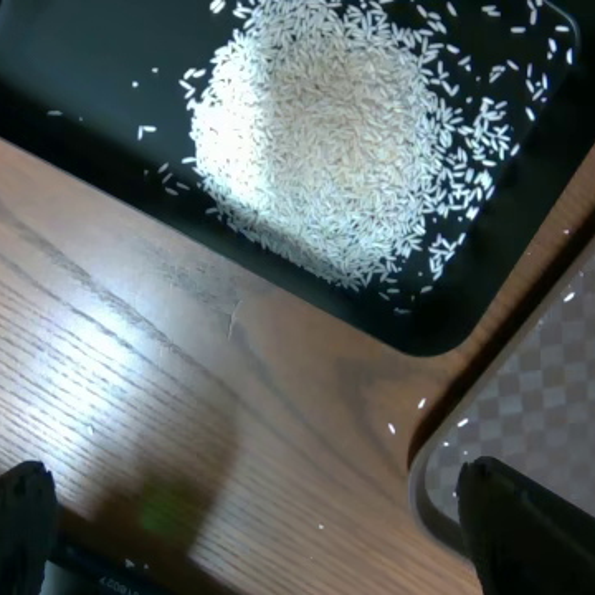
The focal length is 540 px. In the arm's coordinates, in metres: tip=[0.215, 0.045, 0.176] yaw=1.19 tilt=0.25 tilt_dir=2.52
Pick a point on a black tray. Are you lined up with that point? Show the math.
Black tray: pixel (12, 58)
Where the gripper would land: (229, 285)
Offset right in the picture ≈ -0.102 m
Offset up in the picture ≈ 0.109 m
Picture right, in the arm's axes = (cos(yaw), sin(yaw)) = (cos(1.19), sin(1.19)) = (0.372, 0.928)
Picture up, in the arm's axes = (-sin(yaw), cos(yaw)) = (-0.928, 0.372)
Move = offset right × picture right + offset up × picture up = -0.102 × (0.372, 0.928) + 0.109 × (-0.928, 0.372) = (-0.139, -0.054) m
Target = tip + move = (0.215, 0.045) + (-0.139, -0.054) = (0.076, -0.009) m
Distance to move = √((-0.139)² + (-0.054)²) = 0.149 m
Lined up (within 0.02 m)? 0.149 ≥ 0.02, so no
